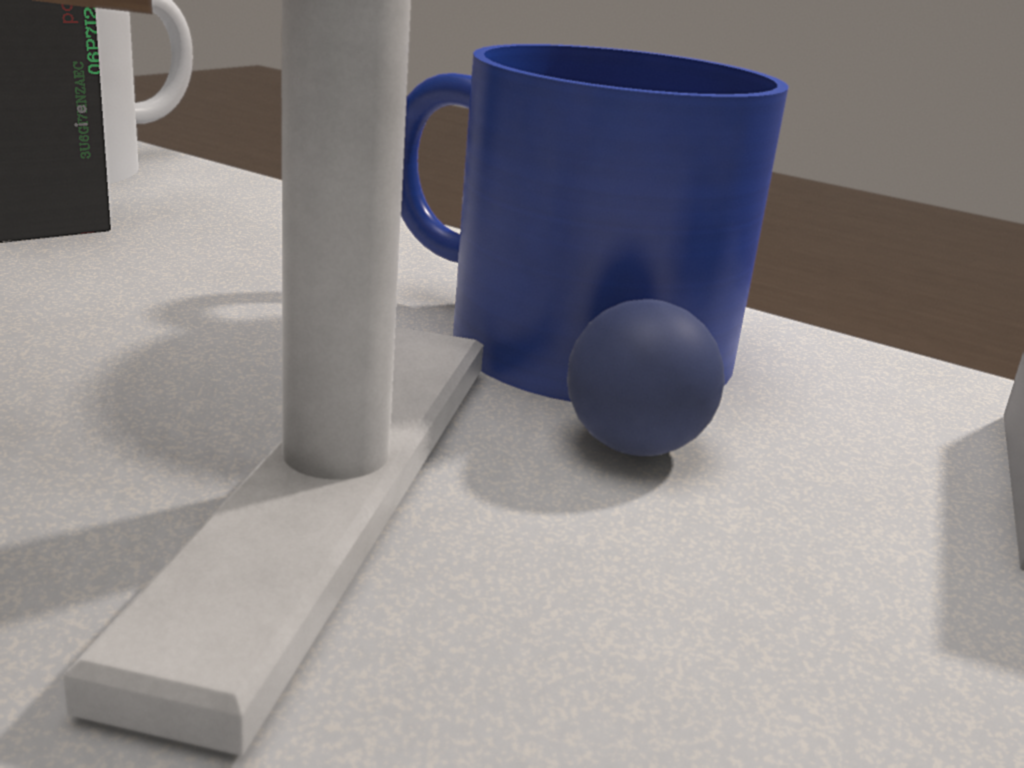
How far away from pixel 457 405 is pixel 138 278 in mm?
142

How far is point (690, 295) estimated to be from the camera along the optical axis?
0.287 metres

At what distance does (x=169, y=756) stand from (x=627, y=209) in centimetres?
17.2

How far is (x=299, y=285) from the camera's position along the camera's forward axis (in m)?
0.206

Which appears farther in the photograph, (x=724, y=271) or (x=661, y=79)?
(x=661, y=79)

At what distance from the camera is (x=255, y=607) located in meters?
0.180

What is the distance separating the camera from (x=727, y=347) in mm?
308

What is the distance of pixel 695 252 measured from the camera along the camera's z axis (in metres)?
0.282

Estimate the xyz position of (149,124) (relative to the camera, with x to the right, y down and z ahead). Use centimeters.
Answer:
(-155.0, -110.9, 445.5)

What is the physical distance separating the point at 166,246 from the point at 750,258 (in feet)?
0.711

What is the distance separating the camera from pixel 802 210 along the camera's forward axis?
4.106 meters

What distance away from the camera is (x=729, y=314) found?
0.989 feet

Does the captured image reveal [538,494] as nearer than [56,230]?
Yes

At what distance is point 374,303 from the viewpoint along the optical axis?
0.209 meters

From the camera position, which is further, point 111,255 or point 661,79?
point 111,255

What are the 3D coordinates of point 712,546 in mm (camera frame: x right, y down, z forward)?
(45, 36, 234)

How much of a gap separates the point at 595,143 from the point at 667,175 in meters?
0.020
